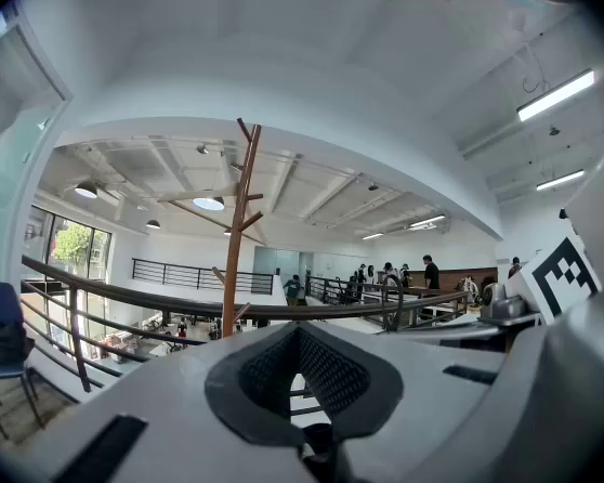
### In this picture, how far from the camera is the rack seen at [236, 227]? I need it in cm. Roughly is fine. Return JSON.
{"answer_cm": 48}

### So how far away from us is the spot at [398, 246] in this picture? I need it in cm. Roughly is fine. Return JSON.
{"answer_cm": 621}

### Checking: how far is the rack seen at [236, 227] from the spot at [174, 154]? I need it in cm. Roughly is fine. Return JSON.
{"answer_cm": 408}

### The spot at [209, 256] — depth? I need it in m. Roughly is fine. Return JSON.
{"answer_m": 5.73}

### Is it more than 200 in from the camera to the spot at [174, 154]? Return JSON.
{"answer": false}

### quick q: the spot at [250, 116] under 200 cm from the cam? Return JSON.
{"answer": true}

